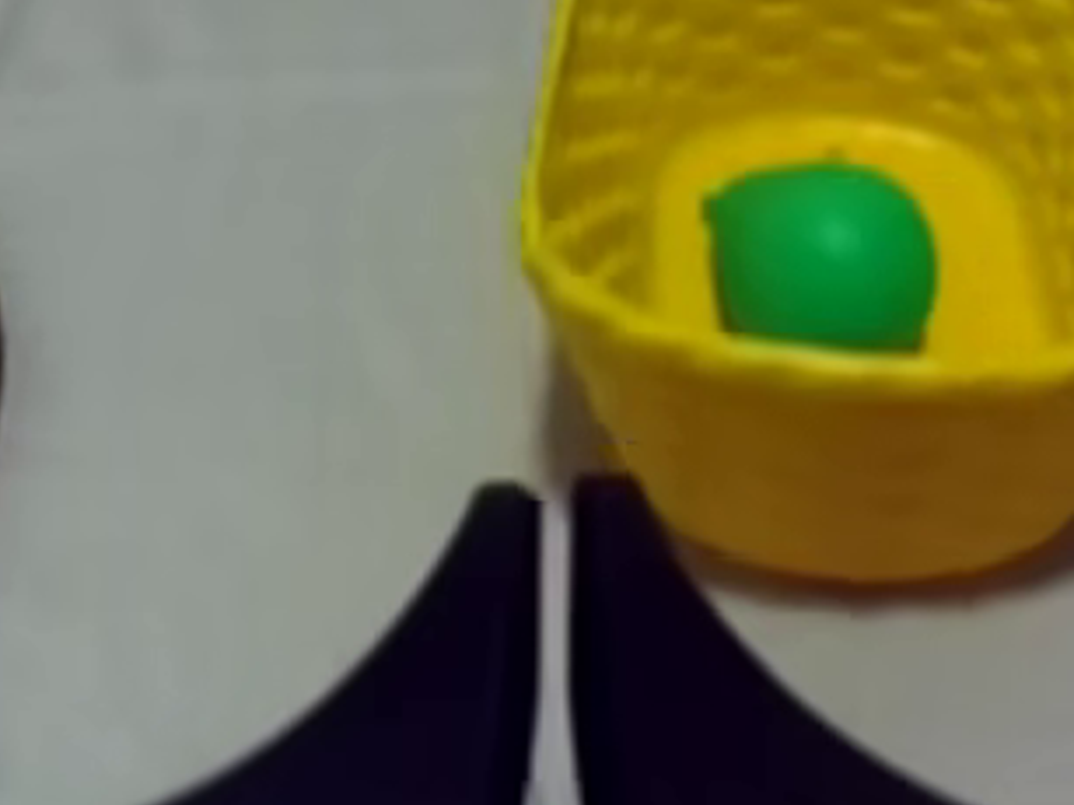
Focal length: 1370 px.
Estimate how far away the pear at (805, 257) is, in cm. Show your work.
Actual span ~ 6.3 cm
Edges: (711, 257), (935, 257)
Span in pixels = 935 - 711 = 224 px
Distance = focal length * actual span / span in pixels = 1370 * 6.3 / 224 = 38.5 cm
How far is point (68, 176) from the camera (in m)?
0.47
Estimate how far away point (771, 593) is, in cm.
34.8
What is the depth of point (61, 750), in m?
0.31
